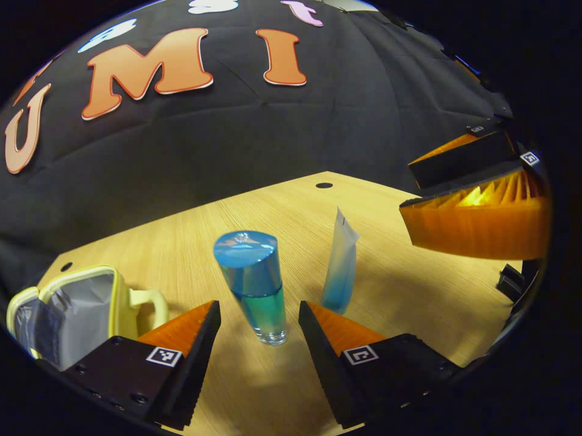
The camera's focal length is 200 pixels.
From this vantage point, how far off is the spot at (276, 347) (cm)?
16 cm.
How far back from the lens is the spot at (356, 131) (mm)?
757 mm.
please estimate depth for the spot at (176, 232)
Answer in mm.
414 mm.
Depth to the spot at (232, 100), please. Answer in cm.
46 cm.
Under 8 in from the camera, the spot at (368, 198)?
No.
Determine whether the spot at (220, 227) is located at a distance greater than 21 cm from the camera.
Yes.
